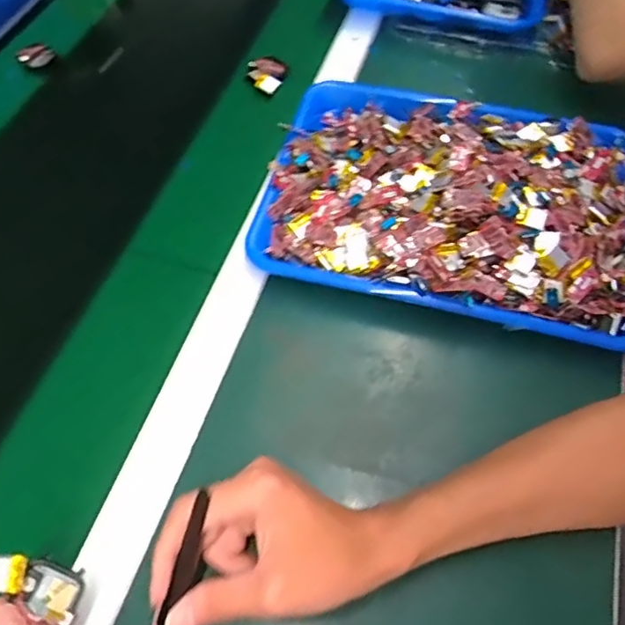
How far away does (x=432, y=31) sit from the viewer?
65.8 centimetres

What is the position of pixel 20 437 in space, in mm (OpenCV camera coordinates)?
(-234, 100, 456)

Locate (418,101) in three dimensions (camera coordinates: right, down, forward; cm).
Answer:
(10.5, -20.8, 55.4)

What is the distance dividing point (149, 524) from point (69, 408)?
140mm

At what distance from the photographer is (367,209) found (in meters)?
0.495

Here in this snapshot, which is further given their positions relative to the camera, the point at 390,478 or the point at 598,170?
the point at 598,170

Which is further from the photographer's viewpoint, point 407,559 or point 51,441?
point 51,441

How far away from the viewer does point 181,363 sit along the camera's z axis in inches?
17.88

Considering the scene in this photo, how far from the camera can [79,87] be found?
4.006 feet

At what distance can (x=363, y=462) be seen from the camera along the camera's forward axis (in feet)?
1.365

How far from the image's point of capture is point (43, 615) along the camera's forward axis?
0.328 metres

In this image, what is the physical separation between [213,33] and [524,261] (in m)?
1.018

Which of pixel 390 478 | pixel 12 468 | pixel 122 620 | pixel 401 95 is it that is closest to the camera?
pixel 122 620

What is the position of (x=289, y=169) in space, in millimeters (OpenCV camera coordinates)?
(-21, -131, 512)

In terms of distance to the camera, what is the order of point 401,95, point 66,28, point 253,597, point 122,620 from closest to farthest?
1. point 253,597
2. point 122,620
3. point 401,95
4. point 66,28

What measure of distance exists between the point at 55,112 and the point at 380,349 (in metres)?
0.510

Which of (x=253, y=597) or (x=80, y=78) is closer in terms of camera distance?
(x=253, y=597)

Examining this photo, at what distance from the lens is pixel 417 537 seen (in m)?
0.341

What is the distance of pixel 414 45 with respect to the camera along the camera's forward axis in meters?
0.685

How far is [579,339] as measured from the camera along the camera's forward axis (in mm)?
434

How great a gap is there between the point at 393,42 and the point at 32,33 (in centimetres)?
44.5

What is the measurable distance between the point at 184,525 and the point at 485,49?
23.87 inches

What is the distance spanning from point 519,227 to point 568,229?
41 millimetres
